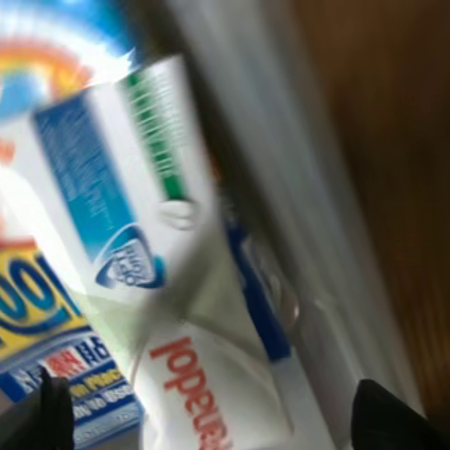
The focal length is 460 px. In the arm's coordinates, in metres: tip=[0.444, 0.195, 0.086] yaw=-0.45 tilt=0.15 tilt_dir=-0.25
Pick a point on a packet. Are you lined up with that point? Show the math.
Packet: pixel (97, 187)
Going straight down, the gripper lands at: (187, 287)
Error right in the picture ≈ -0.027 m
Error up in the picture ≈ 0.033 m
Picture right, in the arm's axes = (cos(yaw), sin(yaw)) = (cos(-0.45), sin(-0.45)) = (0.900, -0.435)
Picture up, in the arm's axes = (-sin(yaw), cos(yaw)) = (0.435, 0.900)
Move = error right * picture right + error up * picture up = -0.027 * (0.900, -0.435) + 0.033 * (0.435, 0.900) = (-0.010, 0.041) m
New position = tip + move = (0.444, 0.195) + (-0.010, 0.041) = (0.434, 0.236) m
Distance to move = sqrt((-0.010)^2 + 0.041^2) = 0.042 m
Lined up (within 0.02 m)? 0.042 >= 0.02, so no
